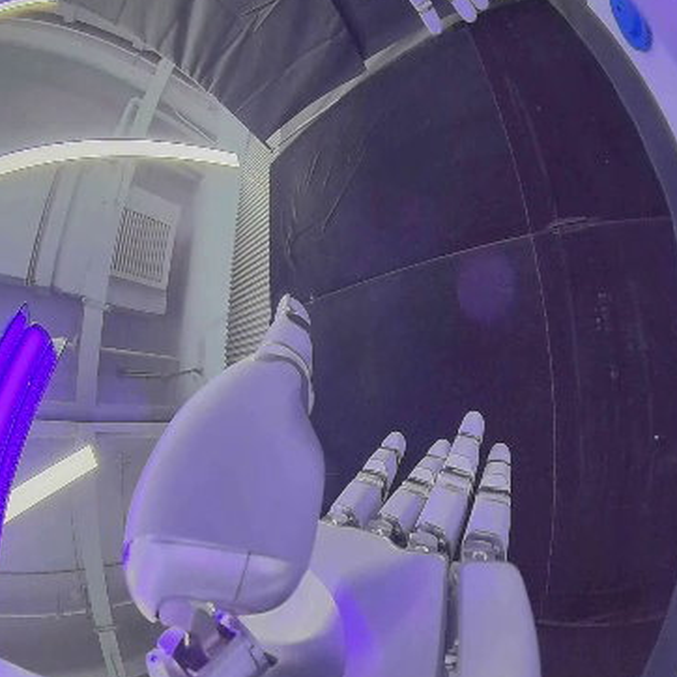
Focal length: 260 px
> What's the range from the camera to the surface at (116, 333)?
Roughly 1607 mm.
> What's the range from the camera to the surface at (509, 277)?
Roughly 591 mm.
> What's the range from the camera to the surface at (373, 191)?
Roughly 896 mm.
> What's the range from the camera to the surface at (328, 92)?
Roughly 1028 mm.
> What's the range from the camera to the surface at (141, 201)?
Roughly 1712 mm.
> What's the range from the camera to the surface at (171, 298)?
Roughly 2001 mm.
